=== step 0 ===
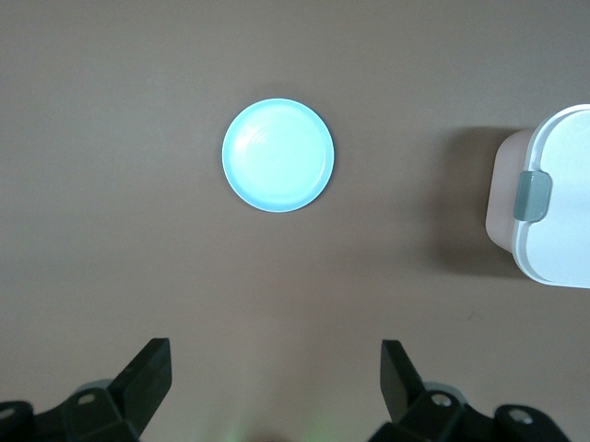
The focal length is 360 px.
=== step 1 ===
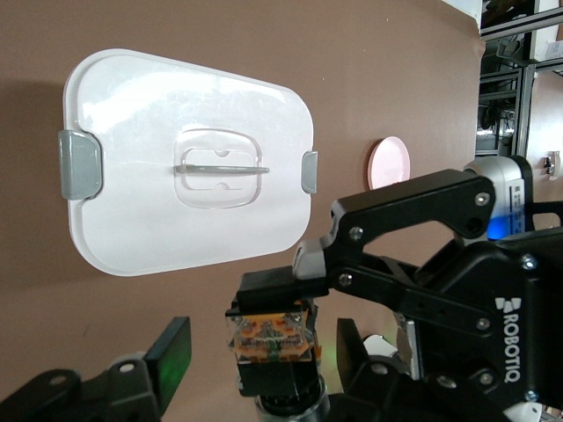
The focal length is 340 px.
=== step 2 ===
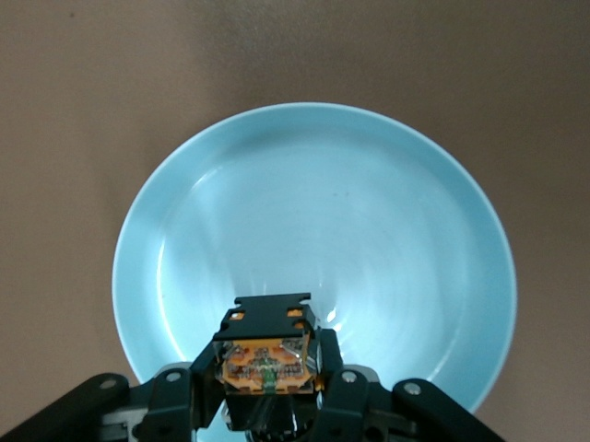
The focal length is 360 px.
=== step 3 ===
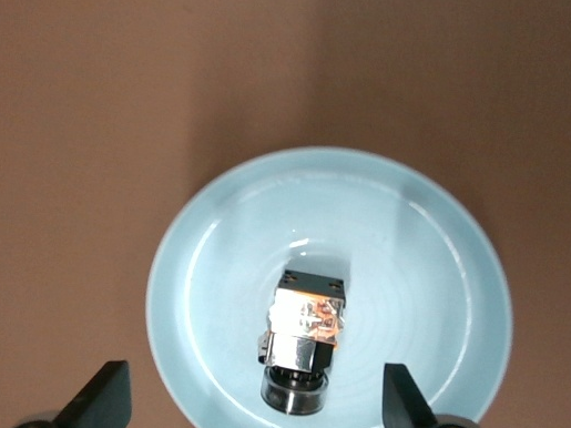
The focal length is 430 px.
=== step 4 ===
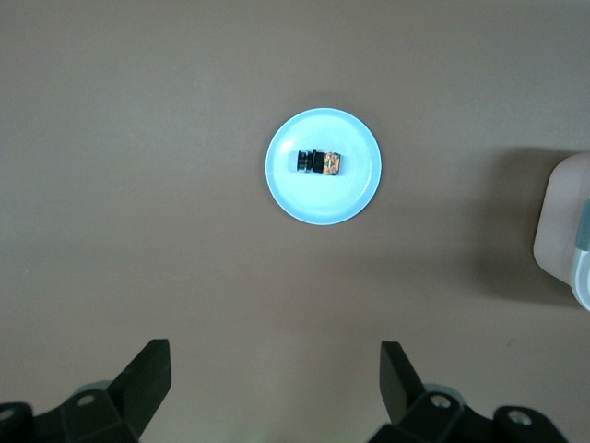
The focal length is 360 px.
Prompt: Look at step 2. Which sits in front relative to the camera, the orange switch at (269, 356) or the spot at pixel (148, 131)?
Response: the orange switch at (269, 356)

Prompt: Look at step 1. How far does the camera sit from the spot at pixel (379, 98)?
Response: approx. 34.4 in

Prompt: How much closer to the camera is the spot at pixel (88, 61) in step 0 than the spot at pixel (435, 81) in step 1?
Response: 17.9 in

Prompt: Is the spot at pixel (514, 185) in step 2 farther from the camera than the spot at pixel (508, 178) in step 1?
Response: no

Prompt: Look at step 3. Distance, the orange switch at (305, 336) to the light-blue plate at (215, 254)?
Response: approx. 2.6 in

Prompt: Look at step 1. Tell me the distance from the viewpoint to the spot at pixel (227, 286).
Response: approx. 25.0 in

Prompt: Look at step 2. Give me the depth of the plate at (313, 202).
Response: approx. 6.6 in

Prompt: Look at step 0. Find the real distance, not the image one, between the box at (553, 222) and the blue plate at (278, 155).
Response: approx. 16.1 in

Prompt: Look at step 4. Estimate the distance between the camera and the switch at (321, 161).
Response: approx. 22.2 in

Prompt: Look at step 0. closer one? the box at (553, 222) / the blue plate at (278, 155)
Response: the box

